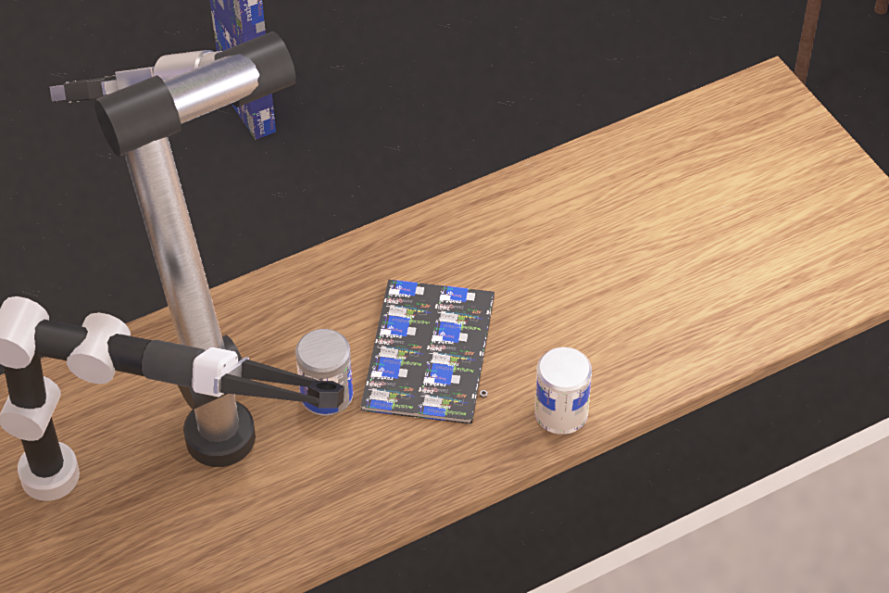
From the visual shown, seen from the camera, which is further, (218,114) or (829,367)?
(218,114)

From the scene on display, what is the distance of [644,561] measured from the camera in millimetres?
2176

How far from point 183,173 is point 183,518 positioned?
166.9 cm

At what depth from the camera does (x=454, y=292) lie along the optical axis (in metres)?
2.885

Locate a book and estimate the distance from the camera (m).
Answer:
(429, 351), 2.818 m

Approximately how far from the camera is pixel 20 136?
4291 millimetres

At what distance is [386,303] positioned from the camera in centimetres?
287.3

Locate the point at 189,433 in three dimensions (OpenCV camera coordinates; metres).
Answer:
(-0.346, 0.185, 2.705)

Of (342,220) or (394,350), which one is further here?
(342,220)

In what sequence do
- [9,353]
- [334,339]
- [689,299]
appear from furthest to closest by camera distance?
[689,299]
[334,339]
[9,353]

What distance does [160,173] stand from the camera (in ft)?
7.860

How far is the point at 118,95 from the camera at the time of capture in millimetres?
2344

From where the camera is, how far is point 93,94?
2.602 m

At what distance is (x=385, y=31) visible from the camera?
448.6 cm

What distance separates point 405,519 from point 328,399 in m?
0.354

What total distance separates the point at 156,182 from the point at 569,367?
0.630m

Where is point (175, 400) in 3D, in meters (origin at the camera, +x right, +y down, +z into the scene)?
(-0.376, 0.145, 2.781)

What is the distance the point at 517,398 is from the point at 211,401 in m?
0.438
